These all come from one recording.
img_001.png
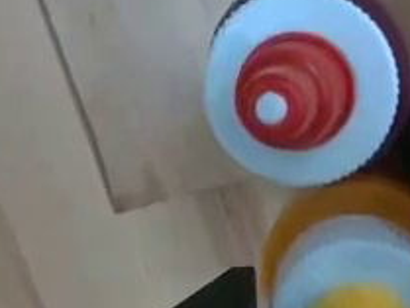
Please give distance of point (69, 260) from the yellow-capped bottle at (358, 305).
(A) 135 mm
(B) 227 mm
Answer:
A
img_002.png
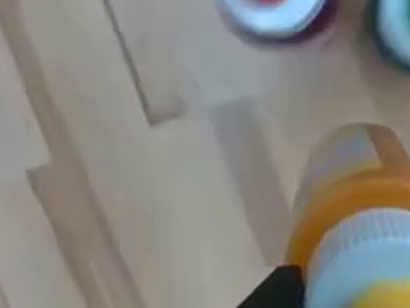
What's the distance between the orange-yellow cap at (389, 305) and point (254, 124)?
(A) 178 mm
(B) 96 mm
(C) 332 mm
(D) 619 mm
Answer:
A
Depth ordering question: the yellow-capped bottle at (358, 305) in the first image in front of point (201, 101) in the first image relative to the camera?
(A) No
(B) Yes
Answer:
B
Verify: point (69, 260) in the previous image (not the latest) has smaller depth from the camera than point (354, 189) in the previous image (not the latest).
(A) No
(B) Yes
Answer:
A
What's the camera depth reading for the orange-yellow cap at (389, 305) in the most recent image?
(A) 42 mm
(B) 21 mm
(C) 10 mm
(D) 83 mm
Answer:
D
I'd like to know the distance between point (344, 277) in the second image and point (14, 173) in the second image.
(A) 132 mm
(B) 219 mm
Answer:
B
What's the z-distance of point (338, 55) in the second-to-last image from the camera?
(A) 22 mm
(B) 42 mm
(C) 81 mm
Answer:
C
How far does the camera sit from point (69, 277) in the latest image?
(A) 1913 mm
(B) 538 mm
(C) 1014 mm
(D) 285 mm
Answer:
D
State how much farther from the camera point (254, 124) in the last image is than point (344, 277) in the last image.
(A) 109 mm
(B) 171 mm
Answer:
B
